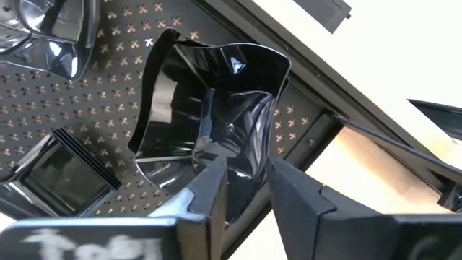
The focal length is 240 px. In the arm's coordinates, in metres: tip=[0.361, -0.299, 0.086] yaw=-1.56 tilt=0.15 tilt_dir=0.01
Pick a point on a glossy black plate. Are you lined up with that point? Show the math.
Glossy black plate: pixel (209, 107)
Where the gripper would land: (247, 148)
Gap right in the image ~ -0.025 m
Gap up in the image ~ 0.021 m
Image right, in the arm's axes = (cos(yaw), sin(yaw)) = (cos(-1.56), sin(-1.56)) = (0.011, -1.000)
Image up, in the arm's axes = (-sin(yaw), cos(yaw)) = (1.000, 0.011)
Move = gap right * image right + gap up * image up = -0.025 * (0.011, -1.000) + 0.021 * (1.000, 0.011) = (0.021, 0.025) m
Goal = tip + move = (0.361, -0.299) + (0.021, 0.025) = (0.382, -0.274) m
Distance to move = sqrt(0.021**2 + 0.025**2) = 0.033 m
Lined up (within 0.02 m)? 0.033 >= 0.02, so no
